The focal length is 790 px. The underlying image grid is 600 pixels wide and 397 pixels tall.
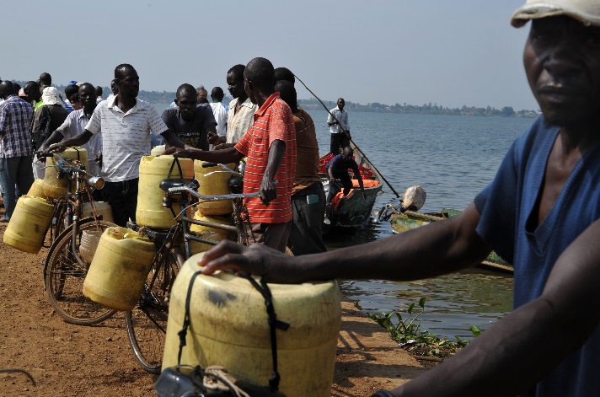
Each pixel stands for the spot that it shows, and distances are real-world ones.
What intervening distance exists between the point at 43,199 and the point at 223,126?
11.5ft

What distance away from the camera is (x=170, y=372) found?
1.85 metres

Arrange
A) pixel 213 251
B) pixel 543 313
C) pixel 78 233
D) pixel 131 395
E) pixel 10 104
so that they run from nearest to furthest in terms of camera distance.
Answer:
pixel 543 313, pixel 213 251, pixel 131 395, pixel 78 233, pixel 10 104

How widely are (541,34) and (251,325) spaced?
106cm

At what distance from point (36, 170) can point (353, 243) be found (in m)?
8.86

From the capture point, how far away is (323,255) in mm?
2119

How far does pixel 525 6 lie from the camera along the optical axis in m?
1.62

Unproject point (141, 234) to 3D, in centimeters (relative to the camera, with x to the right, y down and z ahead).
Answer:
(-114, 26, 572)

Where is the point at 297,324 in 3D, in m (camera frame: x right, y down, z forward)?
(-0.01, 0.35, 2.18)

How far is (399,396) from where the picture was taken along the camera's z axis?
1.43 meters

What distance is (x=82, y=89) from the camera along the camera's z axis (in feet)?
30.9

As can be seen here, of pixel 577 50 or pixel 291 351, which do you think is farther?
pixel 291 351

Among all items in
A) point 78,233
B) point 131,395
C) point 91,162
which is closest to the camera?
point 131,395

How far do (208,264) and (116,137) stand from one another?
548cm

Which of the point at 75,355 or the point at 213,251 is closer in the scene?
the point at 213,251

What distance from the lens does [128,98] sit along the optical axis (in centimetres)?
738

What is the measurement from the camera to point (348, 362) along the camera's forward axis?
6020mm

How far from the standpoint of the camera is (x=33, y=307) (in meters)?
7.32

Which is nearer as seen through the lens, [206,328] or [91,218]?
[206,328]

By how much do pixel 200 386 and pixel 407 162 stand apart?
53.7 meters

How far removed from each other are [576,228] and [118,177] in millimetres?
6278

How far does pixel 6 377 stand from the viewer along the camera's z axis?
210 inches

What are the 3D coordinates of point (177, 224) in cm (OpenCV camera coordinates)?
(-87, 19, 562)
